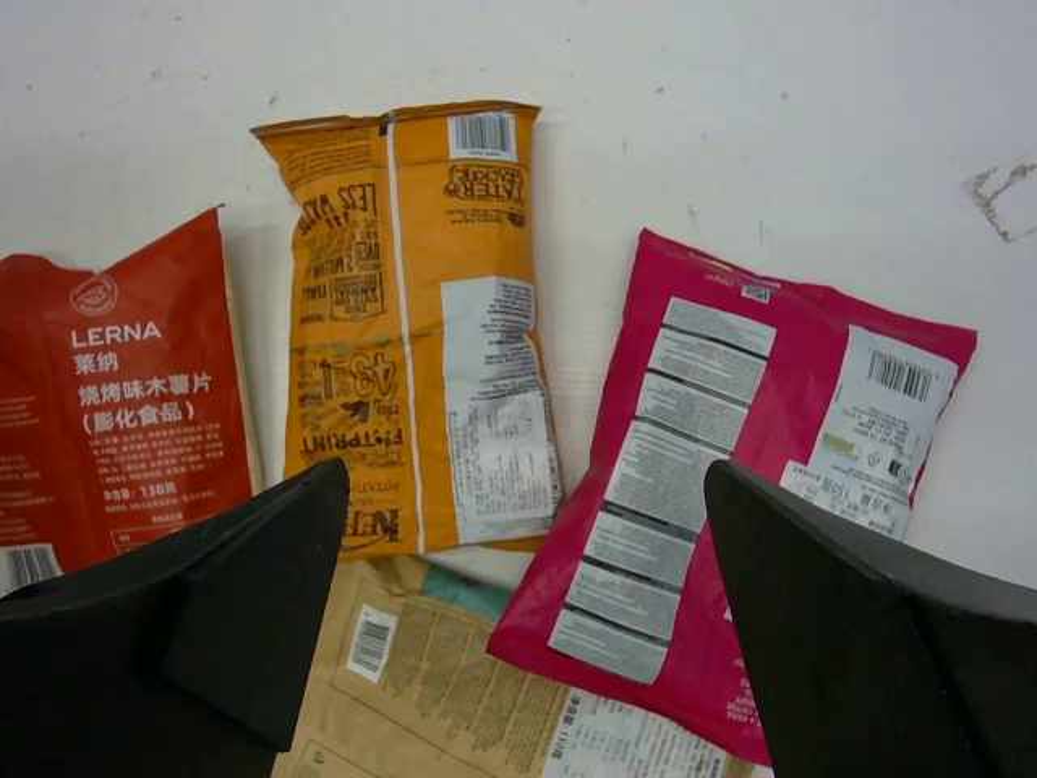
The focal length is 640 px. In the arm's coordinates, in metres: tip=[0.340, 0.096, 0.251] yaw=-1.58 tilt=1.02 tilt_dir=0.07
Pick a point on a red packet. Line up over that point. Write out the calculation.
Red packet: pixel (114, 406)
Spot straight below the gripper: (577, 481)
Gap right in the picture ~ -0.260 m
Gap up in the picture ~ 0.042 m
Picture right, in the arm's axes = (cos(yaw), sin(yaw)) = (cos(-1.58), sin(-1.58)) = (-0.009, -1.000)
Picture up, in the arm's axes = (-sin(yaw), cos(yaw)) = (1.000, -0.009)
Move = gap right * picture right + gap up * picture up = -0.260 * (-0.009, -1.000) + 0.042 * (1.000, -0.009) = (0.044, 0.260) m
Target = tip + move = (0.340, 0.096) + (0.044, 0.260) = (0.384, 0.356) m
Distance to move = sqrt(0.044**2 + 0.260**2) = 0.264 m
Already lined up (within 0.02 m)? 0.264 >= 0.02, so no
